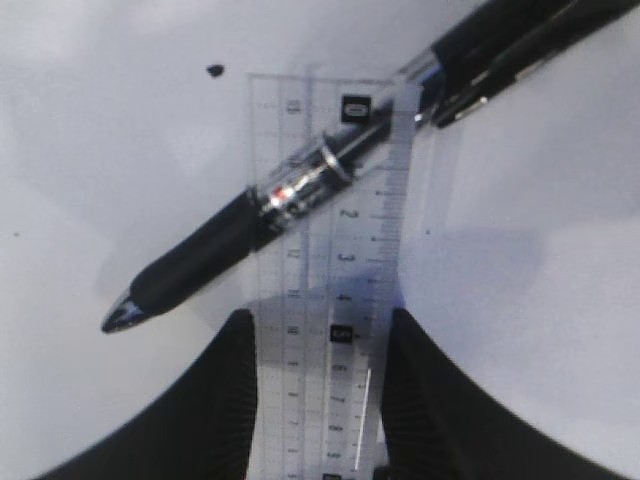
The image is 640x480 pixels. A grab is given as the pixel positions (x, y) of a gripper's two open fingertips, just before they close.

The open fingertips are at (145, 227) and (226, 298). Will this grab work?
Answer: Yes

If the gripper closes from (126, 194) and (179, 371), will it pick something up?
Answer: No

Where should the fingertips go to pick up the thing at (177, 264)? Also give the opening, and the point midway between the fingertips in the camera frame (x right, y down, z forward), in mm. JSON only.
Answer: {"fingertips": [[119, 219], [232, 317]], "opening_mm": 35, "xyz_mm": [-33, 12, 114]}

